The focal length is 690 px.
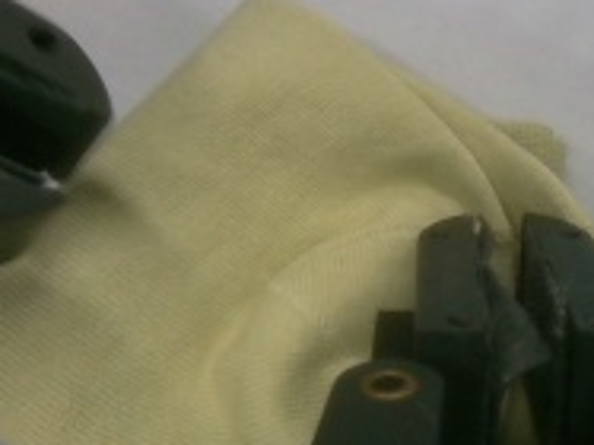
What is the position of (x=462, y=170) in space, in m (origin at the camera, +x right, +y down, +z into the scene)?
(0.024, -0.007, 0.096)

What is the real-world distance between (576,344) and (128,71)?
124mm

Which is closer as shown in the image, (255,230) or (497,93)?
(255,230)

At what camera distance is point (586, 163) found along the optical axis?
0.13 metres

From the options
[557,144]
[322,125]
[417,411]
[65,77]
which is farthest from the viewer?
[557,144]

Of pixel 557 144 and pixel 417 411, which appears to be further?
pixel 557 144

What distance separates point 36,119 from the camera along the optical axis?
9.0cm

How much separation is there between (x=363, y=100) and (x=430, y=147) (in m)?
0.01

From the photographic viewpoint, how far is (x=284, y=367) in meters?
0.10

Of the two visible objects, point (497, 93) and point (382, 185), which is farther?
point (497, 93)

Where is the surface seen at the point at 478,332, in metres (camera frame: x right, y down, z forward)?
(0.017, 0.010, 0.064)

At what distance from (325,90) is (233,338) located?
0.04 metres

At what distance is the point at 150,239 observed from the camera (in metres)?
0.11

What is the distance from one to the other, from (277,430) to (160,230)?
0.04 m

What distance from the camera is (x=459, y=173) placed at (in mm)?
96

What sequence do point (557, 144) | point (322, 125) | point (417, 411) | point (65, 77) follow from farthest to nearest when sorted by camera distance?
point (557, 144) > point (322, 125) > point (65, 77) > point (417, 411)

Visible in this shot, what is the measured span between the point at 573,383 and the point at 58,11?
15.0 cm

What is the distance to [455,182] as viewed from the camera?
9.6cm

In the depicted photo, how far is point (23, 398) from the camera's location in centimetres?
10.8

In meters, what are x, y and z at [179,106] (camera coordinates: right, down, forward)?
(-0.017, -0.018, 0.111)

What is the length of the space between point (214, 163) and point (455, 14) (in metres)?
0.07

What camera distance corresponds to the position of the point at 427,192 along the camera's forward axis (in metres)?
0.10

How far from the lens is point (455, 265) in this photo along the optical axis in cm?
7.8
